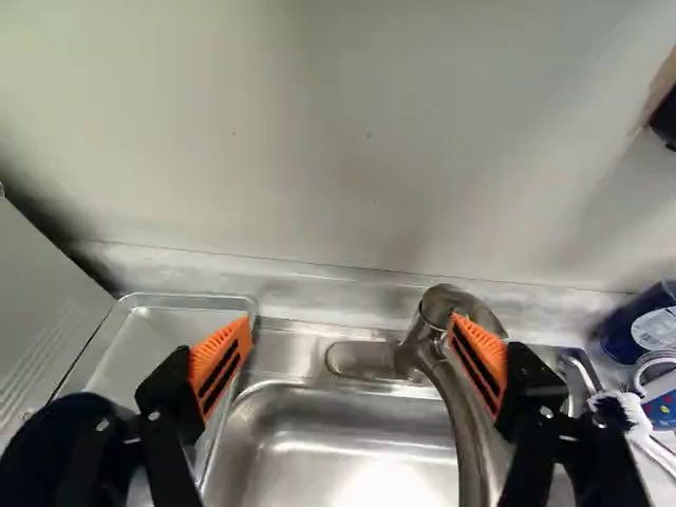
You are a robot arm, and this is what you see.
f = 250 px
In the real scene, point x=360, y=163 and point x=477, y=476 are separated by 0.27 m, point to point.
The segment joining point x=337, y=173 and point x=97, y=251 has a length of 0.41 m.
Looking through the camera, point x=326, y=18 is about 0.18 m away.
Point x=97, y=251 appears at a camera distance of 0.39 m.
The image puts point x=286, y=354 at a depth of 0.40 m.
